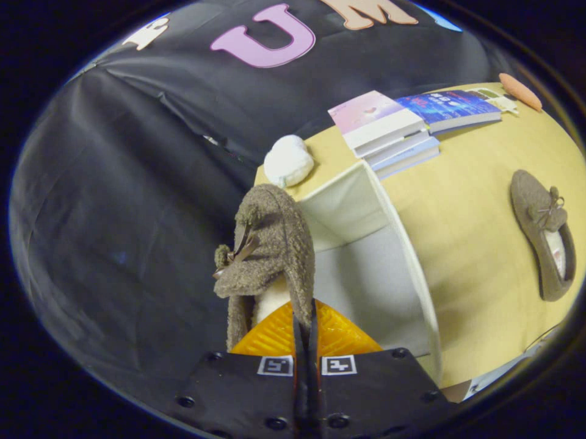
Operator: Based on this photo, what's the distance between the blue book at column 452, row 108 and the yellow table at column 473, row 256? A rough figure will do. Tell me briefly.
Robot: I'd say 0.38m.
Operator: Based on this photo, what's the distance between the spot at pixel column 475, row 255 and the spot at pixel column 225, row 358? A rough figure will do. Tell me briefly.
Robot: I'd say 0.34m.
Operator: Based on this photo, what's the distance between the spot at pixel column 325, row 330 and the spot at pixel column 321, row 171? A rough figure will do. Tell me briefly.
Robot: I'd say 0.48m.
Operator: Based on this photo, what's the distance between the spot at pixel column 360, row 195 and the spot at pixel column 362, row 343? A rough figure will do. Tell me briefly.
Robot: I'd say 0.20m.
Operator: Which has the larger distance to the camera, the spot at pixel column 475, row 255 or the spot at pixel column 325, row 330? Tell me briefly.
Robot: Looks like the spot at pixel column 475, row 255.
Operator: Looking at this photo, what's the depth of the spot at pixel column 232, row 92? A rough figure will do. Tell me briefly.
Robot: Somewhere near 0.59m.
